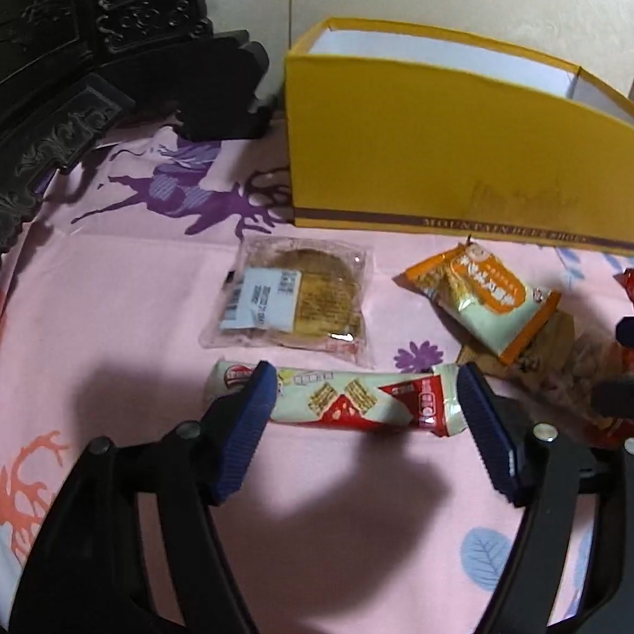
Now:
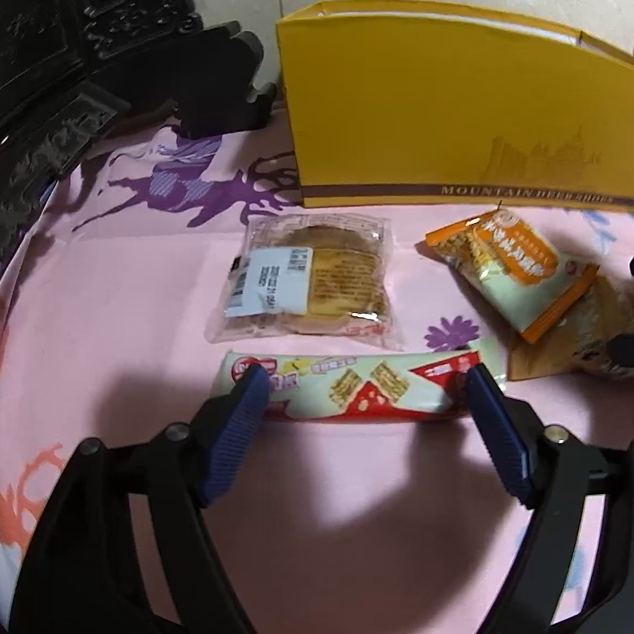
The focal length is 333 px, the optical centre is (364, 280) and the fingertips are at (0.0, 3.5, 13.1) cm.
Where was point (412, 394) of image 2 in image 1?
[378, 408]
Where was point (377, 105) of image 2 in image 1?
[371, 142]
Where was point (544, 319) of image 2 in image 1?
[517, 342]
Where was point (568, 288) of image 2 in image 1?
[535, 315]
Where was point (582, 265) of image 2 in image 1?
[547, 293]
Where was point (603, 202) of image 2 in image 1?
[577, 241]
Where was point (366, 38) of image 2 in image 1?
[367, 80]
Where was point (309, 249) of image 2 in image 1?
[298, 273]
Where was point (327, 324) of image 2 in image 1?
[309, 340]
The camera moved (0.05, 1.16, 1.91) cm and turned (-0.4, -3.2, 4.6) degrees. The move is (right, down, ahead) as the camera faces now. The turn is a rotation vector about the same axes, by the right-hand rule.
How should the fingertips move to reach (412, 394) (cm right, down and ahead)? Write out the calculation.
Same point in image 1: (378, 408)
Lens distortion: too large to triangulate
Depth ≈ 12.1 cm
Right of the camera ≈ 1.8 cm
Down from the camera ≈ 4.4 cm
Offset = (right, down, depth) − fingertips = (1.8, 4.4, 12.1) − (0.0, 3.5, 13.1) = (1.8, 0.9, -1.0) cm
If I closed now, would that point be between the fingertips? yes
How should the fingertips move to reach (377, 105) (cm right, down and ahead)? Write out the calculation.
Same point in image 1: (371, 142)
Lens distortion: too large to triangulate
Depth ≈ 15.6 cm
Right of the camera ≈ 0.7 cm
Down from the camera ≈ -9.1 cm
Offset = (right, down, depth) − fingertips = (0.7, -9.1, 15.6) − (0.0, 3.5, 13.1) = (0.7, -12.6, 2.5) cm
If I closed now, would that point be between the fingertips? no
